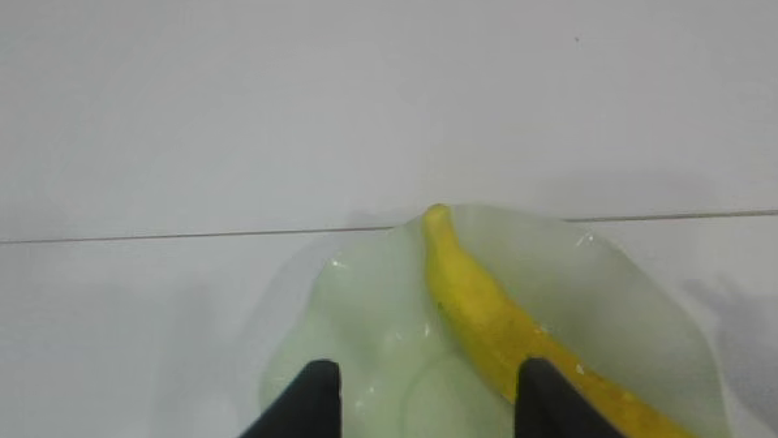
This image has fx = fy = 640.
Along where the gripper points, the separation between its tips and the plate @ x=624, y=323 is 0.203 meters.
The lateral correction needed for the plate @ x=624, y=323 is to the right.
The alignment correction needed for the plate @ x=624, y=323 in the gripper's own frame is 0.107 meters right and 0.094 meters down.
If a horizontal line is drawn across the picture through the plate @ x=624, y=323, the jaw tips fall below it.
